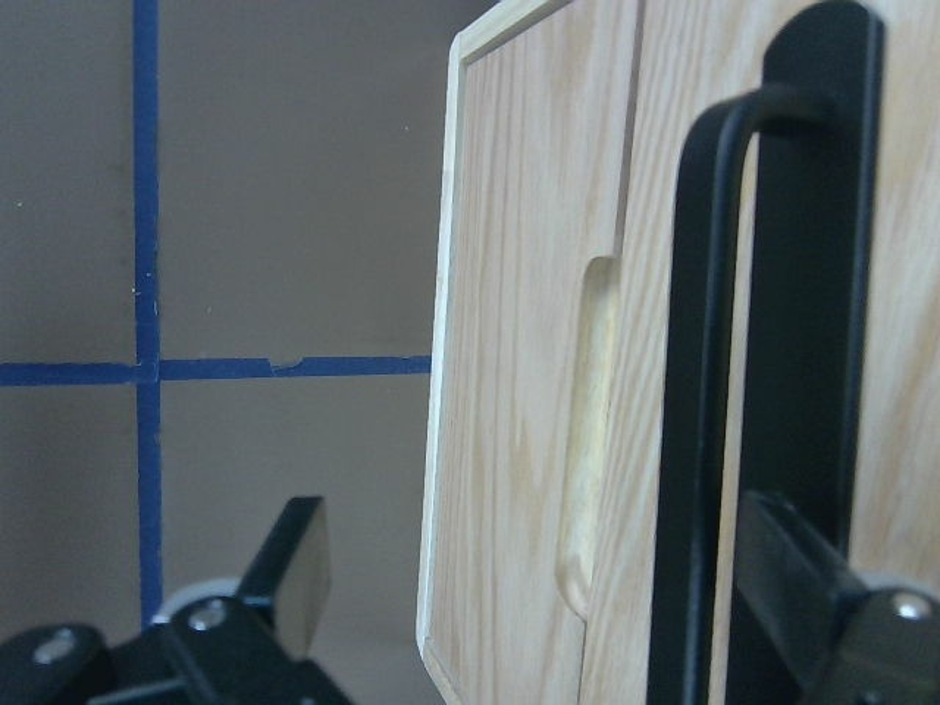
Say how the jaws should travel, in their own frame, to arrive at the handle seen at (x=692, y=411). Use cm. Reply in plain English. -> It's 3.3 cm to the right, 2.9 cm up and 1.0 cm back.
